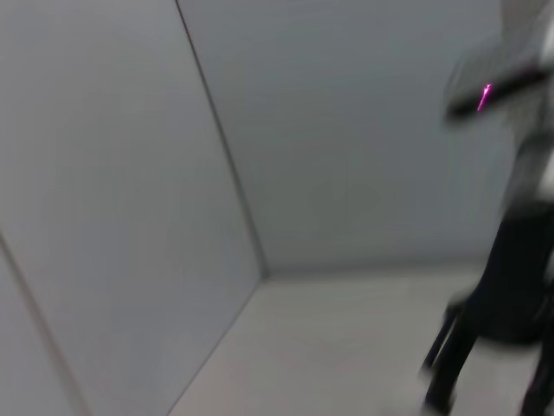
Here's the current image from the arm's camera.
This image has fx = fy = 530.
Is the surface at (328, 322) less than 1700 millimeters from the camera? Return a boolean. True
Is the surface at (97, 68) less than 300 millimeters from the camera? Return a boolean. False
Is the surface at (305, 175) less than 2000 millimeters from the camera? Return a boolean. True
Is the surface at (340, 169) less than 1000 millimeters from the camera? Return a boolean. True
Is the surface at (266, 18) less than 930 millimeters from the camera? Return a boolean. True
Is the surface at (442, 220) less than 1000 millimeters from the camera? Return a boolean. True
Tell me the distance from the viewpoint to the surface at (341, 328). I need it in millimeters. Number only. 676
